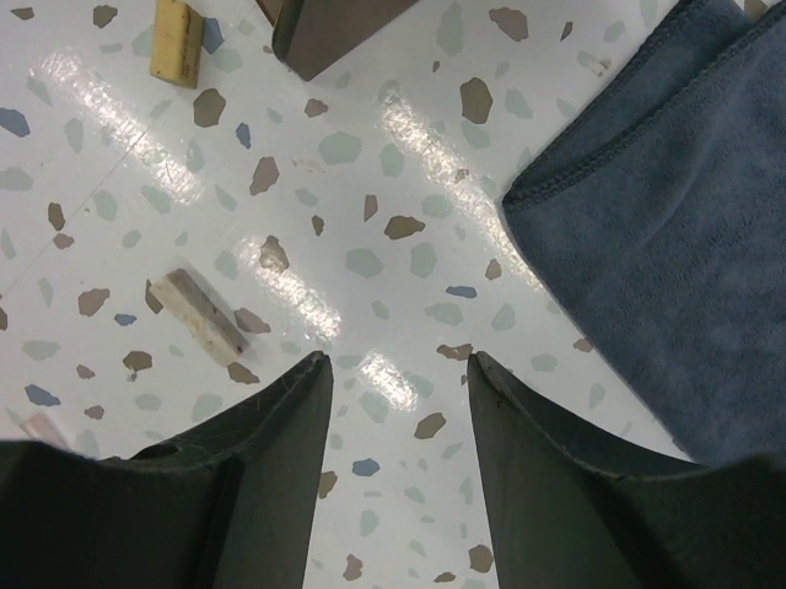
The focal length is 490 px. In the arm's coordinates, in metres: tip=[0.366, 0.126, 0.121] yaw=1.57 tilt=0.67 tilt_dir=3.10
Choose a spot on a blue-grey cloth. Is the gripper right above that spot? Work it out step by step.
Blue-grey cloth: pixel (647, 217)
Where the gripper would land: (394, 291)
Error right in the image ≈ 0.124 m
Error up in the image ≈ 0.039 m
Image right, in the arm's axes = (cos(yaw), sin(yaw)) = (cos(1.57), sin(1.57)) = (0.001, 1.000)
Image up, in the arm's axes = (-sin(yaw), cos(yaw)) = (-1.000, 0.001)
Move = error right * image right + error up * image up = 0.124 * (0.001, 1.000) + 0.039 * (-1.000, 0.001) = (-0.039, 0.124) m
New position = tip + move = (0.366, 0.126) + (-0.039, 0.124) = (0.327, 0.250) m
Length of the move = sqrt((-0.039)^2 + 0.124^2) = 0.130 m
Lined up (within 0.02 m)? 0.130 >= 0.02, so no
